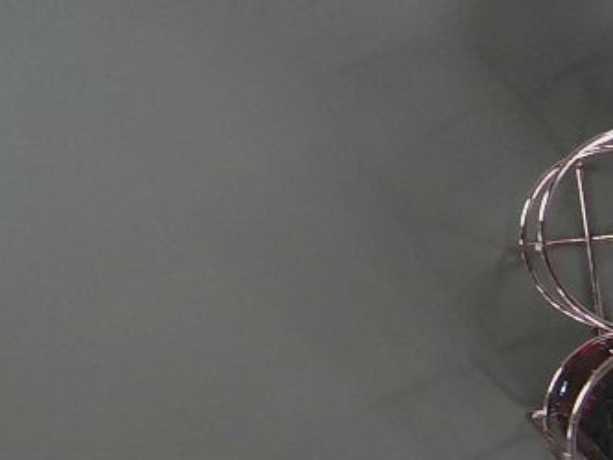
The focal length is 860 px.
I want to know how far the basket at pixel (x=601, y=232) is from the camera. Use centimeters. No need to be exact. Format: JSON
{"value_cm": 46}
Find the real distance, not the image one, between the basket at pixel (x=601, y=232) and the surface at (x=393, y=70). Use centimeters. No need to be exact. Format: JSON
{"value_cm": 14}
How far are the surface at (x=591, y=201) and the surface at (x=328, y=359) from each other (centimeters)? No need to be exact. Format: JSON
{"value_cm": 17}
